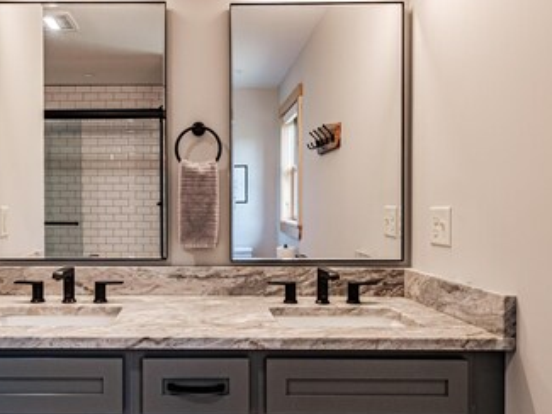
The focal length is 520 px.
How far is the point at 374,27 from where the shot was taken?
6.65ft

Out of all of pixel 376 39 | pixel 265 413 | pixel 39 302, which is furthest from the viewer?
pixel 376 39

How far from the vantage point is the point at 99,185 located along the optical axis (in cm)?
187

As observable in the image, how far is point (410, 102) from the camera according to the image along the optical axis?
2039 millimetres

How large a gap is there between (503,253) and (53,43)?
163 cm

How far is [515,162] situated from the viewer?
1392mm

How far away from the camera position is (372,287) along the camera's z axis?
2005mm

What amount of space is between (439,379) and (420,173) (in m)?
0.79

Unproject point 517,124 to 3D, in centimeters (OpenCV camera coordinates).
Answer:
(57, -20, 138)

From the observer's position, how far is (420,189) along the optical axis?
1.95m

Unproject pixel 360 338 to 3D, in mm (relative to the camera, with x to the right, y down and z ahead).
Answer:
(205, 333, 1363)

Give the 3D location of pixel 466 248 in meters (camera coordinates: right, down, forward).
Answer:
(0.54, 0.12, 1.64)

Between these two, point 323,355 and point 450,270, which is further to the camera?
point 450,270

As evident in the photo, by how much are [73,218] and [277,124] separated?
84 centimetres

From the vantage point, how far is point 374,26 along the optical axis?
2.03 meters

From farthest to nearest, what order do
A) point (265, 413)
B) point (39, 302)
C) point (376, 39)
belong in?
point (376, 39)
point (39, 302)
point (265, 413)

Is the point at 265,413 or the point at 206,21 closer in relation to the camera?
the point at 265,413

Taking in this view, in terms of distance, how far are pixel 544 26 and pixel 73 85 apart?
57.3 inches

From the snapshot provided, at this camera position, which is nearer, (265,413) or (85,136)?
(265,413)

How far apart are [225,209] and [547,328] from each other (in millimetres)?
1077

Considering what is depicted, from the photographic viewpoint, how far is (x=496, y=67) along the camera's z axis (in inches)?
57.9

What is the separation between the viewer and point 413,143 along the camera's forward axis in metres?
2.01

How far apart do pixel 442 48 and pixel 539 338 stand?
0.95 meters
